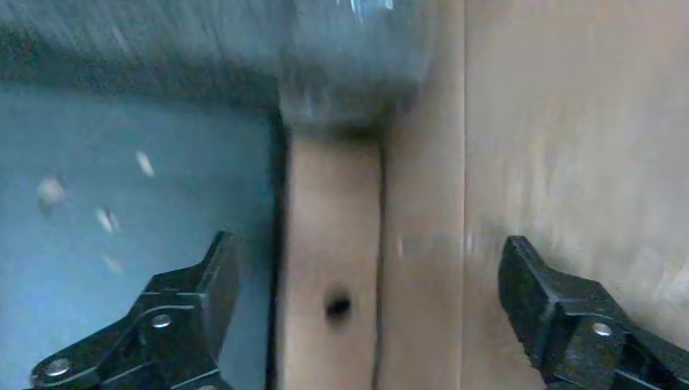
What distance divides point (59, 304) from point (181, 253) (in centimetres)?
6.6

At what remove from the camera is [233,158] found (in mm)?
280

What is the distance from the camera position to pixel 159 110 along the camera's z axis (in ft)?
0.885

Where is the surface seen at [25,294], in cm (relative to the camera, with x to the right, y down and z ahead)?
(-16.4, 5.1, 25.1)

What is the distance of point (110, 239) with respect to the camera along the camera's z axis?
26.1cm

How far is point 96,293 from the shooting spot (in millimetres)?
257

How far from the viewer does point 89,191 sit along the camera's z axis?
26.0 cm

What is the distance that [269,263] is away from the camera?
281 mm

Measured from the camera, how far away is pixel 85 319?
0.255 metres

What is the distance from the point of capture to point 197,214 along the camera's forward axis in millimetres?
271

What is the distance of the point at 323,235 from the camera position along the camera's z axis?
10.90 inches

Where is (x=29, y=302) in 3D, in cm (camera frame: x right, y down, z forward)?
(-16.2, 5.5, 25.1)

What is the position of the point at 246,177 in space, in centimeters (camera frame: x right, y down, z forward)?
(-5.5, -0.9, 28.2)
